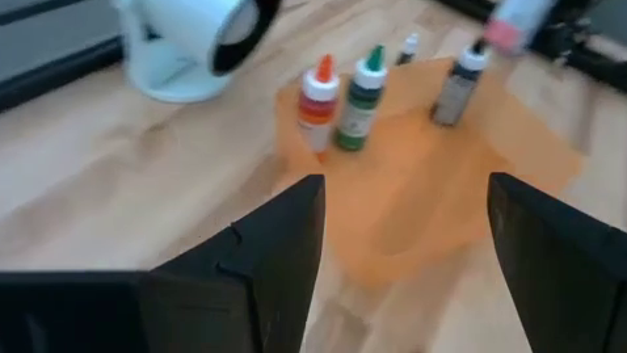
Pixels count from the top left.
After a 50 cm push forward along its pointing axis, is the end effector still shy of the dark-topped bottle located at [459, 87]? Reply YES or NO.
NO.

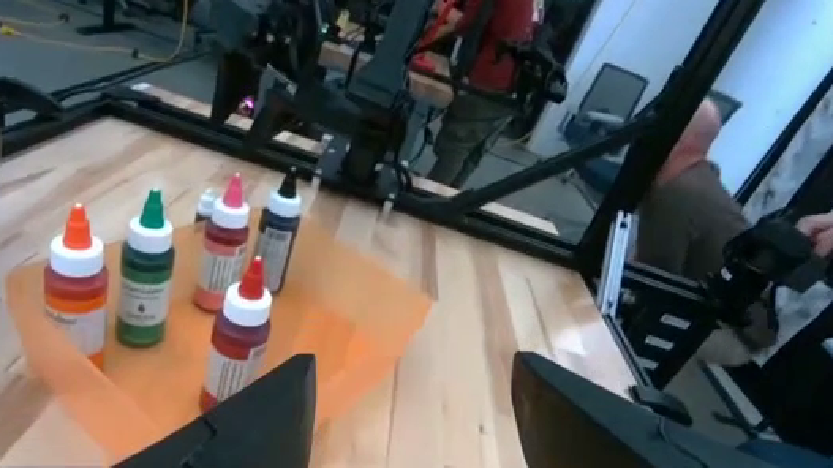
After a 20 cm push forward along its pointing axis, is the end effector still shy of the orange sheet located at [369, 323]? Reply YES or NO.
YES.

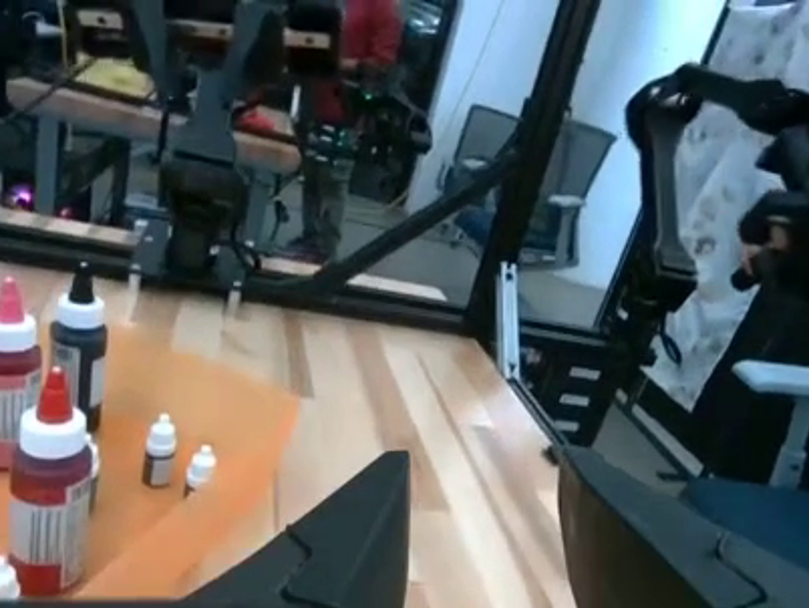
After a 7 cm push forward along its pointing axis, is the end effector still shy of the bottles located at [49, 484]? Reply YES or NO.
YES.

